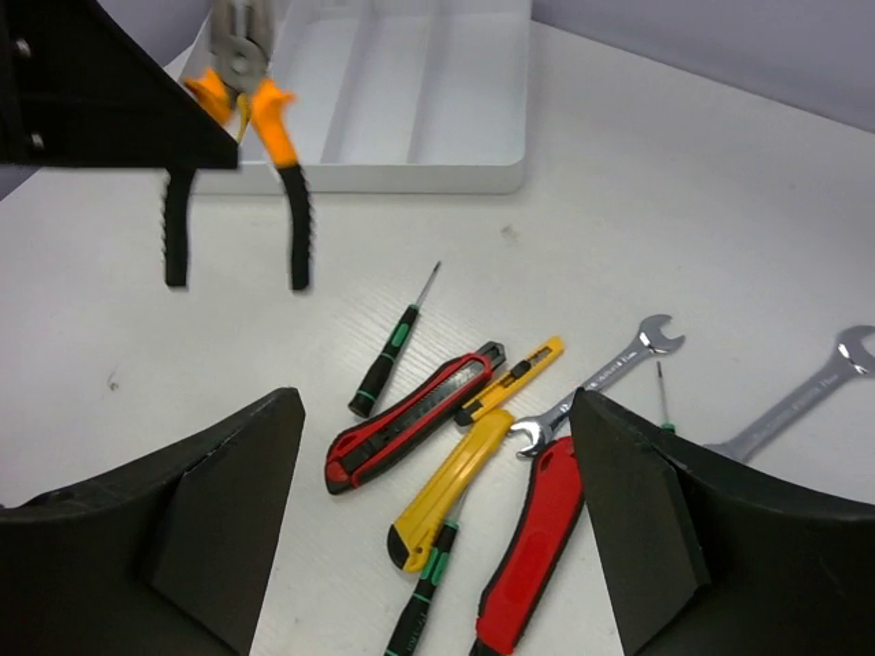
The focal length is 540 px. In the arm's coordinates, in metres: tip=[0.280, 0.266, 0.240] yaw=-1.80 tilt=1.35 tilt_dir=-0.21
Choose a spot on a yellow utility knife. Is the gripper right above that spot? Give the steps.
Yellow utility knife: at (451, 489)
Where the gripper would land: (478, 526)
Error right in the picture ≈ -0.015 m
Error up in the picture ≈ 0.022 m
Picture right, in the arm's axes = (cos(yaw), sin(yaw)) = (cos(-1.80), sin(-1.80)) = (-0.227, -0.974)
Picture up, in the arm's axes = (-sin(yaw), cos(yaw)) = (0.974, -0.227)
Move = error right * picture right + error up * picture up = -0.015 * (-0.227, -0.974) + 0.022 * (0.974, -0.227) = (0.025, 0.010) m
Target = tip + move = (0.280, 0.266) + (0.025, 0.010) = (0.305, 0.276) m
Length of the move = sqrt(0.025^2 + 0.010^2) = 0.027 m
Lined up (within 0.02 m)? 0.027 >= 0.02, so no
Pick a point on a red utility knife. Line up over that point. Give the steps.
Red utility knife: at (536, 540)
Where the gripper would land: (478, 526)
Error right in the picture ≈ 0.036 m
Error up in the picture ≈ -0.011 m
Picture right, in the arm's axes = (cos(yaw), sin(yaw)) = (cos(-1.80), sin(-1.80)) = (-0.227, -0.974)
Picture up, in the arm's axes = (-sin(yaw), cos(yaw)) = (0.974, -0.227)
Move = error right * picture right + error up * picture up = 0.036 * (-0.227, -0.974) + (-0.011) * (0.974, -0.227) = (-0.019, -0.033) m
Target = tip + move = (0.280, 0.266) + (-0.019, -0.033) = (0.261, 0.233) m
Length of the move = sqrt((-0.019)^2 + (-0.033)^2) = 0.038 m
Lined up before moving (within 0.02 m)? 0.038 >= 0.02, so no
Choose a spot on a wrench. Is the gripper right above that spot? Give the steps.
Wrench: at (800, 394)
Where the gripper would land: (478, 526)
Error right in the picture ≈ 0.227 m
Error up in the picture ≈ 0.081 m
Picture right, in the arm's axes = (cos(yaw), sin(yaw)) = (cos(-1.80), sin(-1.80)) = (-0.227, -0.974)
Picture up, in the arm's axes = (-sin(yaw), cos(yaw)) = (0.974, -0.227)
Move = error right * picture right + error up * picture up = 0.227 * (-0.227, -0.974) + 0.081 * (0.974, -0.227) = (0.027, -0.239) m
Target = tip + move = (0.280, 0.266) + (0.027, -0.239) = (0.307, 0.027) m
Length of the move = sqrt(0.027^2 + (-0.239)^2) = 0.241 m
Lined up (within 0.02 m)? 0.241 >= 0.02, so no
